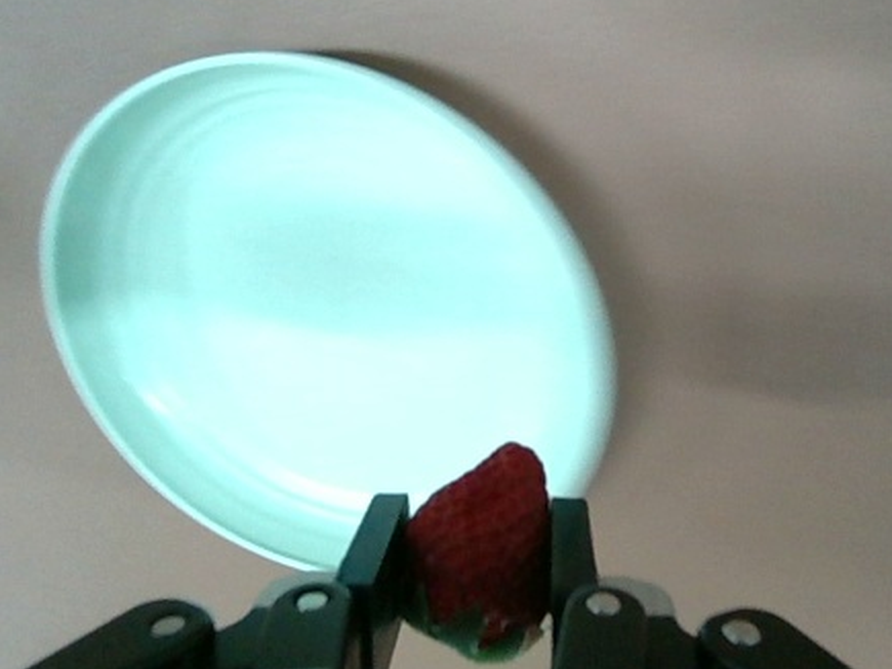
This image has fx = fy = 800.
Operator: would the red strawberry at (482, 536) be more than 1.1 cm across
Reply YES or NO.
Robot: YES
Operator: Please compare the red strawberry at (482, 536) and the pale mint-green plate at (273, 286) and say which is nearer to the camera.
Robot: The red strawberry
